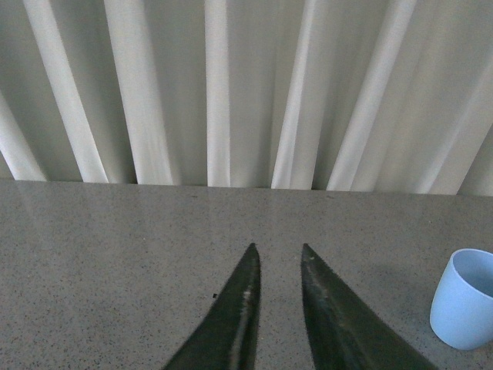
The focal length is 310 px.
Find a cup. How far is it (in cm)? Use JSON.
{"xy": [461, 316], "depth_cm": 33.2}
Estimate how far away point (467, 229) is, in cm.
55.9
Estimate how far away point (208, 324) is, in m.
0.065
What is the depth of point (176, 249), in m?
0.497
